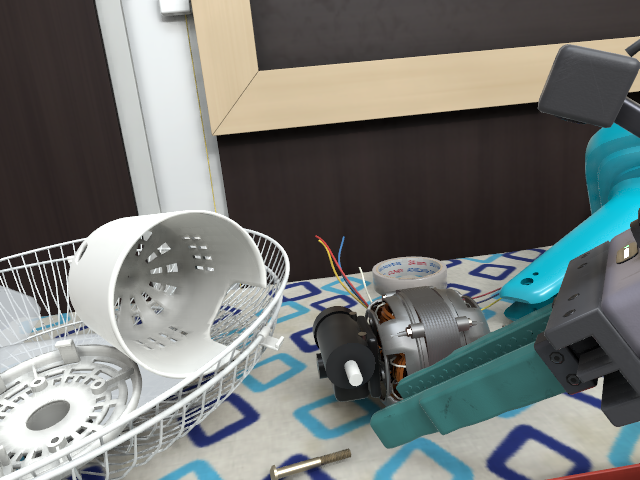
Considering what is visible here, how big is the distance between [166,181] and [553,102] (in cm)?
81.7

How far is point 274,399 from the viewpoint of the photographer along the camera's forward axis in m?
0.363

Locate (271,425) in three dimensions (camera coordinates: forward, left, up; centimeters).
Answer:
(33.2, 3.5, -13.4)

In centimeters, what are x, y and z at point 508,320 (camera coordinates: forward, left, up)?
(45.3, -18.6, -8.0)

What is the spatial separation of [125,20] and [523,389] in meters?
0.874

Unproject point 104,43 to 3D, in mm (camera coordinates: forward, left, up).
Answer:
(796, 374, 341)

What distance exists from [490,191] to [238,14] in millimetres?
591

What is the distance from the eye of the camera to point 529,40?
886 mm

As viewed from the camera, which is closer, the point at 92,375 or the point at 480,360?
the point at 480,360

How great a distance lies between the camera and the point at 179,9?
31.17 inches

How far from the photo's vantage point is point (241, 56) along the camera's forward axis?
78.7 cm

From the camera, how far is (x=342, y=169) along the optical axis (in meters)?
0.897

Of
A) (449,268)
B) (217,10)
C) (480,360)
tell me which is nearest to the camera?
(480,360)

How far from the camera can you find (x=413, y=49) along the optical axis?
0.861 metres

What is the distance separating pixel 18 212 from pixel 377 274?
2.259 feet

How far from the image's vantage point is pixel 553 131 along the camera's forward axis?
3.070 ft

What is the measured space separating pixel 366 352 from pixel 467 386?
0.359 ft

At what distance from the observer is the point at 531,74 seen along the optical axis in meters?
0.861

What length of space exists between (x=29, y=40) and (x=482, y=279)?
81.9 cm

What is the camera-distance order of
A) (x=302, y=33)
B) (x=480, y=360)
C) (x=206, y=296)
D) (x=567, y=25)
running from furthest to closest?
(x=567, y=25), (x=302, y=33), (x=206, y=296), (x=480, y=360)

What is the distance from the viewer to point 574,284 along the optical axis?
0.182 m

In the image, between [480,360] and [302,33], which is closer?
[480,360]

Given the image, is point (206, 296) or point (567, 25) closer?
point (206, 296)
